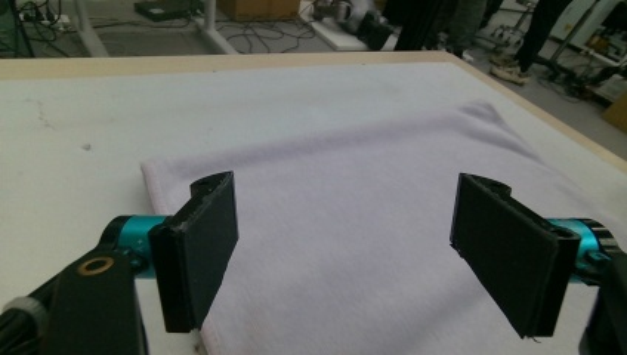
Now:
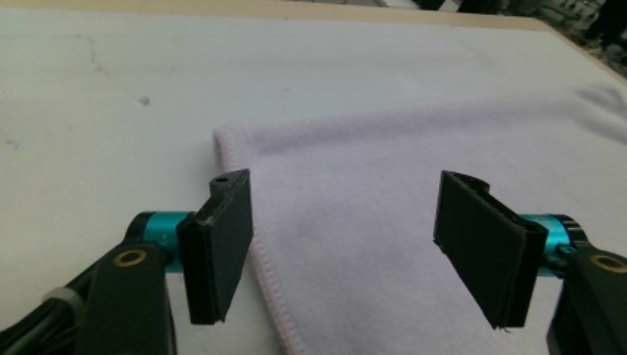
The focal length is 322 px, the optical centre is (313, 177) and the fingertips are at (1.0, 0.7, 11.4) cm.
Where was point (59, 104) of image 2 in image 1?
[11, 155]
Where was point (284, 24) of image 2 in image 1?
[213, 75]
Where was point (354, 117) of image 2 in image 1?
[265, 145]
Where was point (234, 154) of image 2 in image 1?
[157, 180]
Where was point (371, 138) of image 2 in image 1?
[278, 160]
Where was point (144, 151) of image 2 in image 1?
[85, 186]
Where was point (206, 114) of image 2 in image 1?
[140, 153]
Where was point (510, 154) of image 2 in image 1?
[399, 162]
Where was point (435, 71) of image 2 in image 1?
[342, 103]
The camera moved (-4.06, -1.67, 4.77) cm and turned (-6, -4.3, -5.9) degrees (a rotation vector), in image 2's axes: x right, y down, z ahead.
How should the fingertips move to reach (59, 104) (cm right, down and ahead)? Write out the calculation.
Same point in image 1: (11, 155)
Lens distortion: small
With the camera's turn undone = (11, 155) rotated by (6, 4.3, 5.9) degrees = (54, 95)
Disparity in y = 95 − 104 = -9 px, too small to triangulate
Depth by eye ≈ 16.0 cm
Right of the camera ≈ -12.8 cm
Down from the camera ≈ -3.7 cm
From the fingertips = (right, down, depth) − fingertips = (-12.8, -3.7, 16.0) − (1.0, 0.7, 11.4) = (-13.8, -4.4, 4.6) cm
Between the fingers? no
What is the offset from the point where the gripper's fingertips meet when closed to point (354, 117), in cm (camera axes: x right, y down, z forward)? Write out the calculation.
Same point in image 1: (265, 145)
Lens distortion: small
With the camera's turn undone = (265, 145) rotated by (6, 4.3, 5.9) degrees = (294, 107)
Disparity in x = 294 − 354 = -60 px
Pixels from centre = 294 − 313 = -19 px
Depth = (focal length × move right − pixels from centre × move ahead) ÷ disparity = (322 × (-4.06) − (-19) × 4.77) ÷ (-60) = (-1307.32 − (-90.63)) ÷ (-60) = -1216.69 ÷ (-60) = 20.3 cm
Right of the camera = (x − centre x) × depth ÷ focal length = (354 − 313) × 20.3 ÷ 322 = 2.6 cm
Down from the camera = (y − centre y) × depth ÷ focal length = (117 − 177) × 20.3 ÷ 322 = -3.8 cm
From the fingertips = (right, down, depth) − fingertips = (2.6, -3.8, 20.3) − (1.0, 0.7, 11.4) = (1.6, -4.5, 8.9) cm
Between the fingers? no
